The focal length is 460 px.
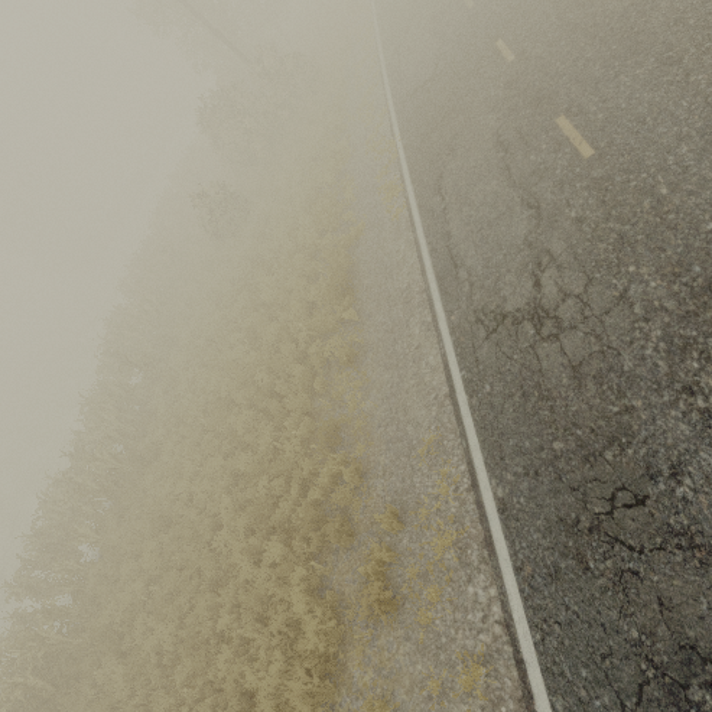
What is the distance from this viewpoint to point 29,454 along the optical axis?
31.7m

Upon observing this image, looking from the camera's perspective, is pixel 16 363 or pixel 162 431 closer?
pixel 162 431

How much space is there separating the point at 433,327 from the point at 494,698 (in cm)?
589

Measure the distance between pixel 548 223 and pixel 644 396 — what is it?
12.3ft

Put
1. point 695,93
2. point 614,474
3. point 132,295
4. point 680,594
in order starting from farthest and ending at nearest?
point 132,295, point 695,93, point 614,474, point 680,594

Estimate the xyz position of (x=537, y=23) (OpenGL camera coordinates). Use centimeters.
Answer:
(458, 831, -1117)

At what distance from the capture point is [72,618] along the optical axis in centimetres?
1358

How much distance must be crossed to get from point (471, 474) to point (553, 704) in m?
2.84

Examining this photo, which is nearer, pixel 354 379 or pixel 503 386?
pixel 503 386

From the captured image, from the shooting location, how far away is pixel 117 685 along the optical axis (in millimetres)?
10721

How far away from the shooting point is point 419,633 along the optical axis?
640 centimetres

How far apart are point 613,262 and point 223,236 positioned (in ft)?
61.8

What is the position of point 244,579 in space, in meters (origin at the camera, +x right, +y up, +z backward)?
(-2.20, -4.51, -9.55)

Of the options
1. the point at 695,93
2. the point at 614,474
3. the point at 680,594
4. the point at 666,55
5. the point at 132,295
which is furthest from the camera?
the point at 132,295

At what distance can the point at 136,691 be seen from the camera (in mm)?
10560

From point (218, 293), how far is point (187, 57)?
21.8 metres

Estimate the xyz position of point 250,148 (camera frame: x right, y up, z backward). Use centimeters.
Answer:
(-501, 1009, -2278)

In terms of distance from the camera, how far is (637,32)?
8505mm

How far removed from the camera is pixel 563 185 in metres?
7.97

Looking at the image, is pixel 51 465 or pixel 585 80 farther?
pixel 51 465

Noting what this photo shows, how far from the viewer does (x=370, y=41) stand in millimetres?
20749
